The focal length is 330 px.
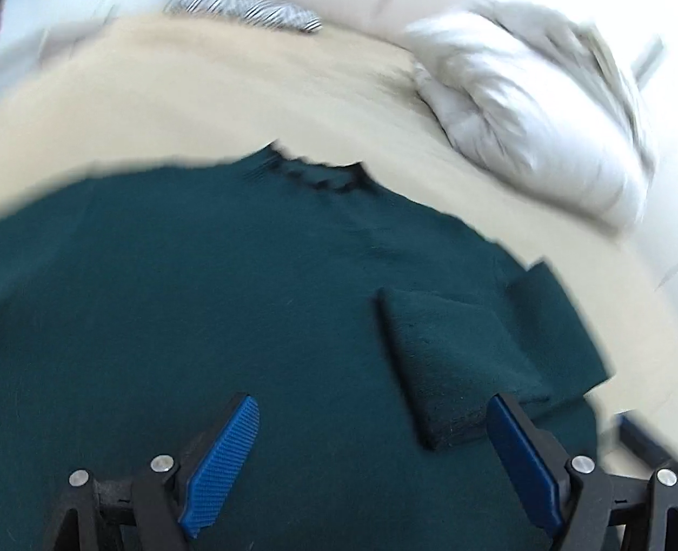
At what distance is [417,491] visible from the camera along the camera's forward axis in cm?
13.9

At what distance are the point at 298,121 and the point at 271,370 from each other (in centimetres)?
32.7

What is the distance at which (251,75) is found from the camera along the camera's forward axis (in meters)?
0.458

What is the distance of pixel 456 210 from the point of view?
0.367 metres

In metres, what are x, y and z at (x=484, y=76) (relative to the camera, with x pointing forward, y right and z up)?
(0.453, 0.236, 0.348)

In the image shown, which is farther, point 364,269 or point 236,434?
point 364,269

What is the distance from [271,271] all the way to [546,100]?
49.9cm

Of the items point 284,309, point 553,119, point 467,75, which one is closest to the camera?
point 284,309

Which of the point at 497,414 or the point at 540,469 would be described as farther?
the point at 497,414

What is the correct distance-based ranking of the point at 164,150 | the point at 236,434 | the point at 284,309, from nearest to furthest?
the point at 236,434 < the point at 284,309 < the point at 164,150

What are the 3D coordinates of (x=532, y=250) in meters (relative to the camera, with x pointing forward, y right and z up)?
(0.381, 0.251, 0.037)

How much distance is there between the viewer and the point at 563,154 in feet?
1.418

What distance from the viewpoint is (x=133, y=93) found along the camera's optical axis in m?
0.322

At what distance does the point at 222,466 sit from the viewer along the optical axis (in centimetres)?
7.9

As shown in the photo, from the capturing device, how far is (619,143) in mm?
435

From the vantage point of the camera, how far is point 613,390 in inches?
10.31

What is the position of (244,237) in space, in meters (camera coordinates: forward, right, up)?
(0.216, -0.064, 0.026)

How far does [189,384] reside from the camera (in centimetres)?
13.8

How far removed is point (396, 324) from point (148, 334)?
140 millimetres

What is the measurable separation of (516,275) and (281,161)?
255 millimetres

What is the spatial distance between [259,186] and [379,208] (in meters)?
0.109

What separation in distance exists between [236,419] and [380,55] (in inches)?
49.53

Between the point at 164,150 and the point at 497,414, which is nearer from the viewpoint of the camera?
the point at 497,414
